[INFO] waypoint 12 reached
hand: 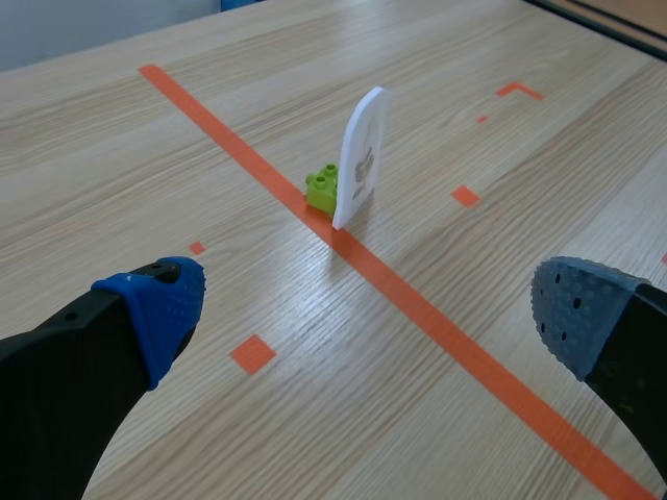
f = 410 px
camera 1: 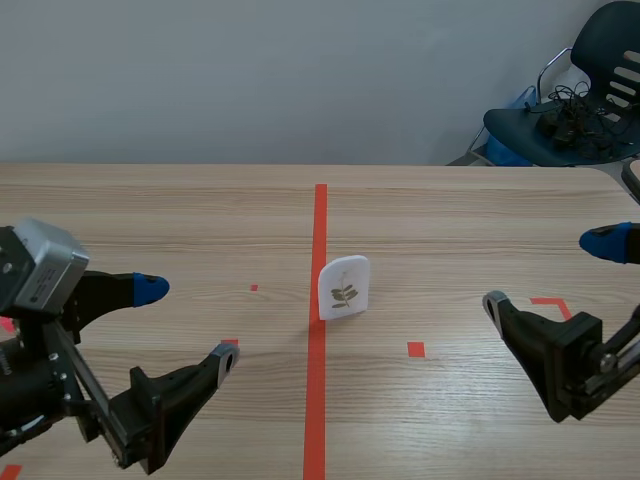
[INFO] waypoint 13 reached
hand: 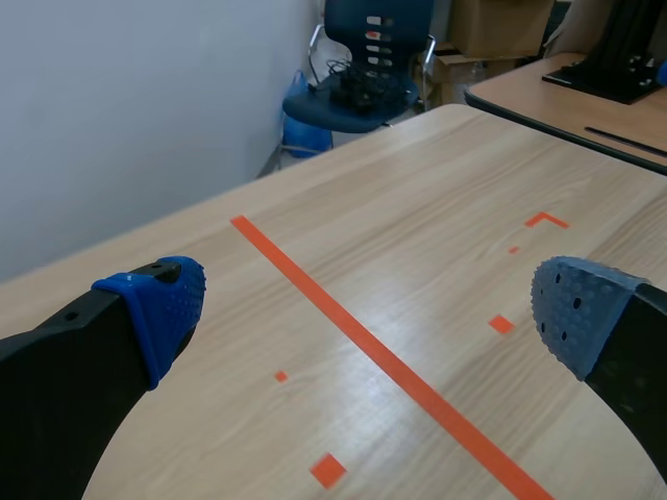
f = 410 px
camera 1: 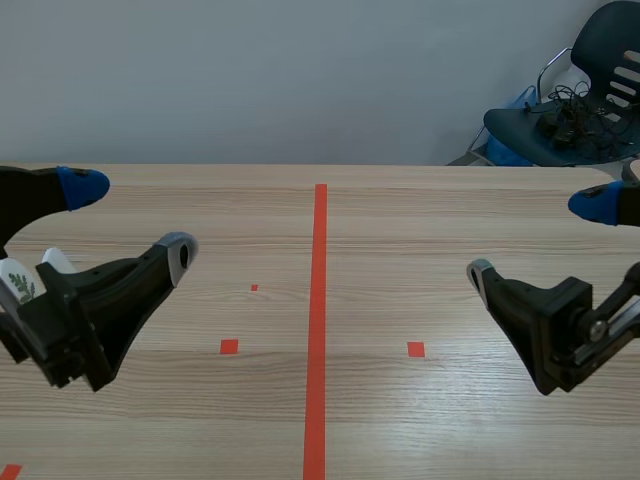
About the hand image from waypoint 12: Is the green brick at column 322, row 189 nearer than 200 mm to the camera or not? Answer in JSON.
{"result": false}
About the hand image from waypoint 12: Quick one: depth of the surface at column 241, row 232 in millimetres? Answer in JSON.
{"result_mm": 296}
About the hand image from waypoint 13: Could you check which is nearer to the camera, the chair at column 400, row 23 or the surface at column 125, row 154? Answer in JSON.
{"result": "surface at column 125, row 154"}
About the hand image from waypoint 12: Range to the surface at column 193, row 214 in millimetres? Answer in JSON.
{"result_mm": 303}
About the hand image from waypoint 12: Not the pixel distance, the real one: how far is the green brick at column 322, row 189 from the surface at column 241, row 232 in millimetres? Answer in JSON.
{"result_mm": 68}
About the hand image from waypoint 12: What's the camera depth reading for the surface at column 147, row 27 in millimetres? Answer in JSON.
{"result_mm": 1235}
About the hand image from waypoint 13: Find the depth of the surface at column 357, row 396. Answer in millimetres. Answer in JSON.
{"result_mm": 345}
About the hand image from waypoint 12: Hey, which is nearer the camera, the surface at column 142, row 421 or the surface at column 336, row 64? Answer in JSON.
{"result": "surface at column 142, row 421"}
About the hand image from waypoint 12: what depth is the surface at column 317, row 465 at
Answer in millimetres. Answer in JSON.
{"result_mm": 212}
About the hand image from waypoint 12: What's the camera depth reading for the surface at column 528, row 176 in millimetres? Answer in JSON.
{"result_mm": 365}
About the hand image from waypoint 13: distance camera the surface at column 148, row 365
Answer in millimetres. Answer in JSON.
{"result_mm": 91}
